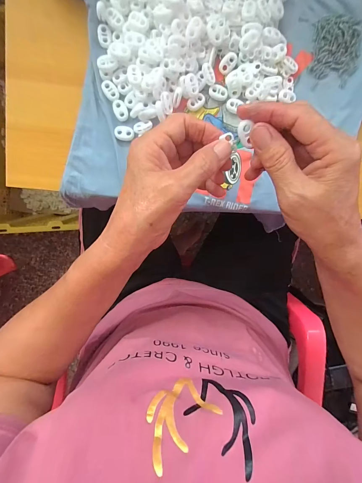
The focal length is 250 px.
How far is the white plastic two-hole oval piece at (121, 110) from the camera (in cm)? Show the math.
Opposite edges: (116, 100), (124, 121)
Real size ≈ 2.7 cm
Size in the image = sqrt((124 - 116)^2 + (121 - 100)^2) = 22 px
Depth = focal length * real size / size in the image = 250 * 2.7 / 22 = 30.7 cm
